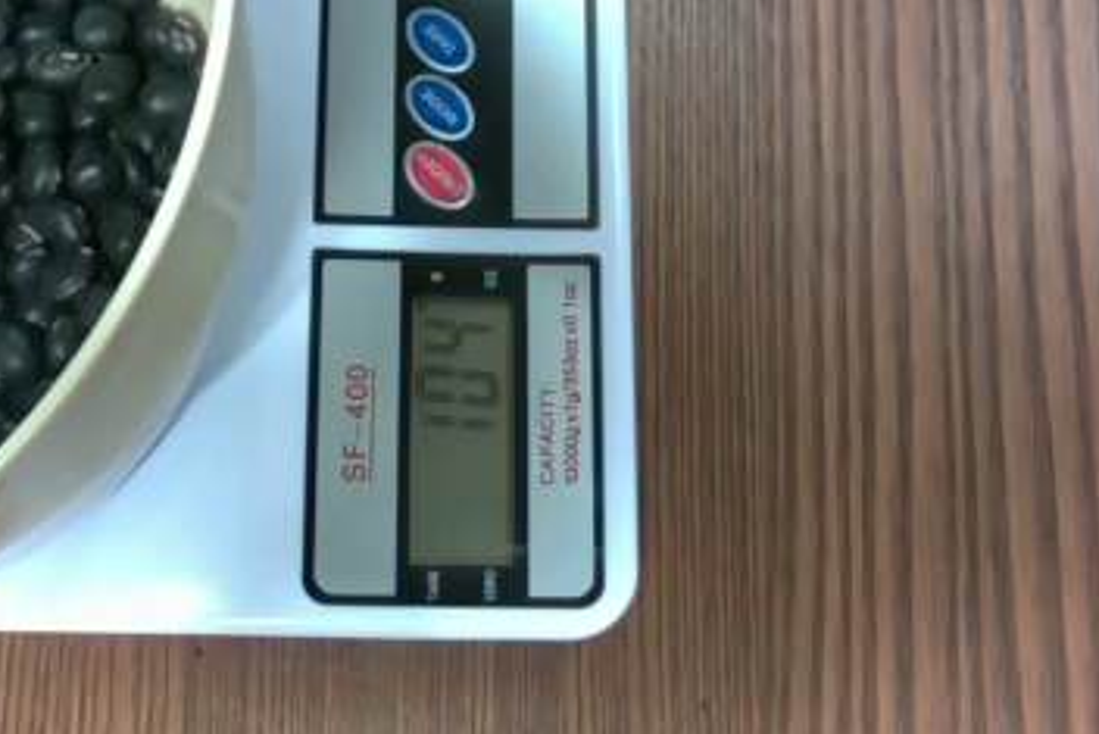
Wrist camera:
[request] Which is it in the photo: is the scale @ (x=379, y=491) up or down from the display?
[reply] down
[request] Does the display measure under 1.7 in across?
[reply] yes
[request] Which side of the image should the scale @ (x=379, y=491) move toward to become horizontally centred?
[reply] right
